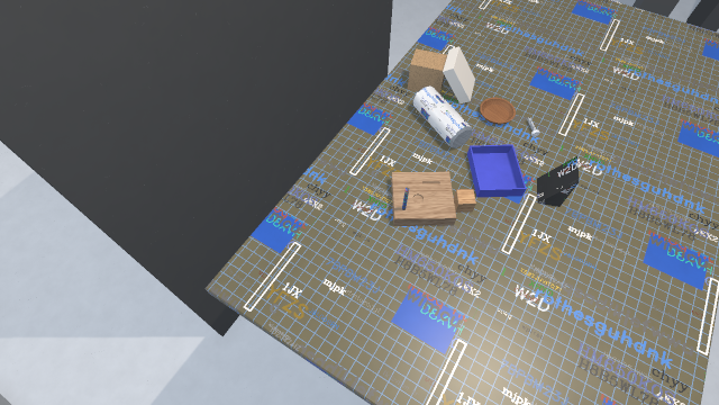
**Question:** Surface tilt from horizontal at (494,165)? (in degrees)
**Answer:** 0

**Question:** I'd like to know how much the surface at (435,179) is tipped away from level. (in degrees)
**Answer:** 2

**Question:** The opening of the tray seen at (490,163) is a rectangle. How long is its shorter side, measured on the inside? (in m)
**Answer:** 0.078

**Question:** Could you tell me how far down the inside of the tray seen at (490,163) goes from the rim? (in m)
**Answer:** 0.022

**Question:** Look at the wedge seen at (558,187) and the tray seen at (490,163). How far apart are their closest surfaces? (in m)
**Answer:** 0.027

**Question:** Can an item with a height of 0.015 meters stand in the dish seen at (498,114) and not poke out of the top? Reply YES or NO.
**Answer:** NO

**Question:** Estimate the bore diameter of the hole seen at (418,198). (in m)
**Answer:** 0.019

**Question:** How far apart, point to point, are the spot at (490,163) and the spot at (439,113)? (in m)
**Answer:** 0.137

